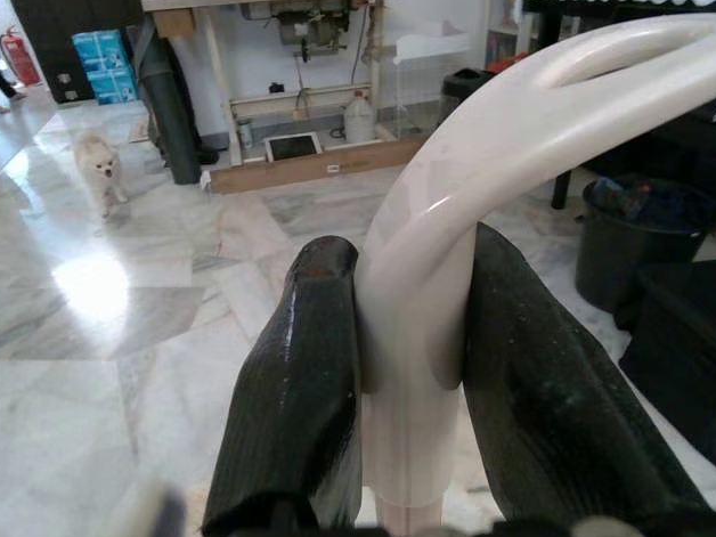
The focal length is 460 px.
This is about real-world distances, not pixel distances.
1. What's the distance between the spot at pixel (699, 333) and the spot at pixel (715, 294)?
Just about 0.102 m.
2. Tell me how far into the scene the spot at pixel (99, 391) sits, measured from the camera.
Approximately 1.028 m.
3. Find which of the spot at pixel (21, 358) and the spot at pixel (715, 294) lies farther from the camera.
It's the spot at pixel (21, 358).
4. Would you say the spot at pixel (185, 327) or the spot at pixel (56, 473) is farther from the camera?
The spot at pixel (185, 327) is further.
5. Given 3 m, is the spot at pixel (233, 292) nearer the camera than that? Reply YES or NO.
YES.
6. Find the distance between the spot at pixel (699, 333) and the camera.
0.793 m or so.
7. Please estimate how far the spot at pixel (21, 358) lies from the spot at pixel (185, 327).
roughly 0.396 m
